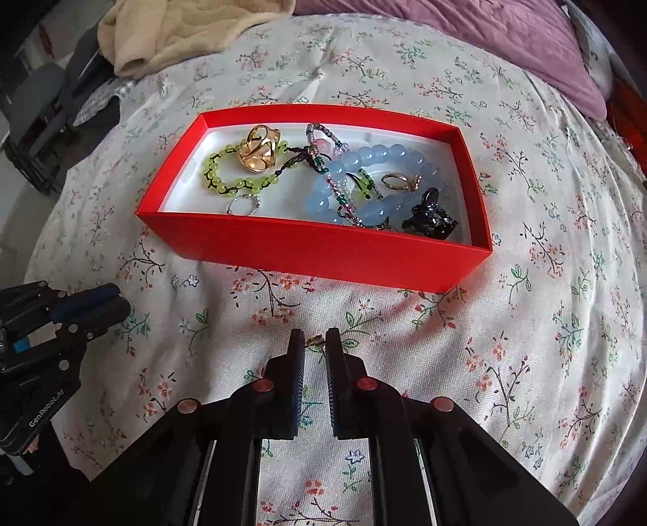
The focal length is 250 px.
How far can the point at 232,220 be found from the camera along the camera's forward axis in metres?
0.103

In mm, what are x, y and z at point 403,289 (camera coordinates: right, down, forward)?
(52, 10, 144)

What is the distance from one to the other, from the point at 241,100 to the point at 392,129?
193 millimetres

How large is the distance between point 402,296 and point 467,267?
46 mm

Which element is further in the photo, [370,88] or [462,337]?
[370,88]

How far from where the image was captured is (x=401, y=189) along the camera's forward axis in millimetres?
130

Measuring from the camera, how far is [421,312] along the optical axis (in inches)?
5.37

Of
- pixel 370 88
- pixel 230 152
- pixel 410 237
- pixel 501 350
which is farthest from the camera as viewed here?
pixel 370 88

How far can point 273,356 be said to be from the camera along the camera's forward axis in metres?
0.136

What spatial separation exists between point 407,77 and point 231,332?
32.8 cm

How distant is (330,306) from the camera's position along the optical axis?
0.469 ft

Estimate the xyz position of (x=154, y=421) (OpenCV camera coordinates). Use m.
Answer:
(-0.109, 0.100, 0.120)

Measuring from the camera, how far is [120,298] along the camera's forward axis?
141 millimetres

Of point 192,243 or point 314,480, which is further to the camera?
point 192,243

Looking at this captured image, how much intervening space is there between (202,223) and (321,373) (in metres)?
0.101

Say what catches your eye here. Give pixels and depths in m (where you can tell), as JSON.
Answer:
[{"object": "blue bead bracelet", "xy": [375, 182]}, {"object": "purple pillow", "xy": [485, 36]}, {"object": "gold ring", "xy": [259, 149]}, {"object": "green bead bracelet", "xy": [239, 182]}, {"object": "black charm", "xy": [428, 218], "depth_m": 0.100}]

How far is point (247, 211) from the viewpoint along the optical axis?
130mm

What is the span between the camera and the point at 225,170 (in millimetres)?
142
